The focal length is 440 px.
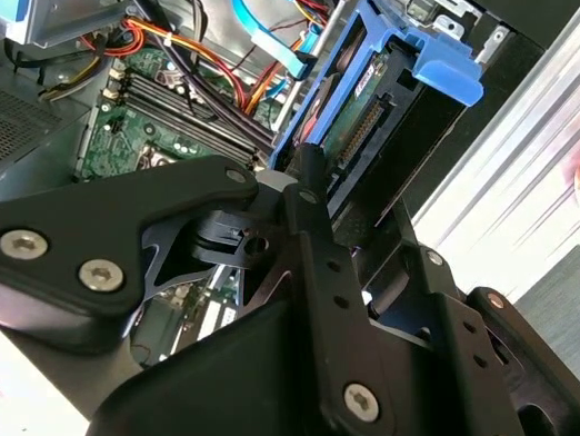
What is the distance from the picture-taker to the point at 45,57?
40.9 centimetres

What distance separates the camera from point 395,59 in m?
0.12

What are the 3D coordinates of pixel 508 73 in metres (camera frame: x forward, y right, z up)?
(0.226, 0.116, 0.077)

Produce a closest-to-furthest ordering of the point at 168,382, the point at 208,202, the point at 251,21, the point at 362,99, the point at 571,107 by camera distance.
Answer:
1. the point at 168,382
2. the point at 208,202
3. the point at 362,99
4. the point at 251,21
5. the point at 571,107

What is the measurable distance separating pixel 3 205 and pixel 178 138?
37.4 cm

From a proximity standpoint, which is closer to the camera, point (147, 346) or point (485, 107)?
point (485, 107)

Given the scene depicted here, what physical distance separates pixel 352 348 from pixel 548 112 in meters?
0.43

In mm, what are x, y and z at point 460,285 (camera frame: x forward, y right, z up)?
(526, 208, -82)

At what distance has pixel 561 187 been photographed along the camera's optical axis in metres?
0.45

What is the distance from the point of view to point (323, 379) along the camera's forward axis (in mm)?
64

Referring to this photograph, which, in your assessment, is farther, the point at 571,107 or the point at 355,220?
the point at 571,107

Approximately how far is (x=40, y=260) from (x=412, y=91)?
0.315 feet

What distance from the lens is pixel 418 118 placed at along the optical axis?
12.0 centimetres

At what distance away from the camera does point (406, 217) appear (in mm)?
138

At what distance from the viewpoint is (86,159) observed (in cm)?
45.7

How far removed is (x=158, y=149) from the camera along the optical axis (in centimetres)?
43.9

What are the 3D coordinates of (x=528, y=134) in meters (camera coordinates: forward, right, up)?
(0.419, 0.235, 0.083)

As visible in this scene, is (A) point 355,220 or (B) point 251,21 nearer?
(A) point 355,220

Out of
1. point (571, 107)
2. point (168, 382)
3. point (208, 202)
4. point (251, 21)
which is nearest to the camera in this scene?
point (168, 382)

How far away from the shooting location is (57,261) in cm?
6.8

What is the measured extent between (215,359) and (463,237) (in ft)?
1.54

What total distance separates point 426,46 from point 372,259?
6.3 cm

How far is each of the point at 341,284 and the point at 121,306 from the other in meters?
0.04
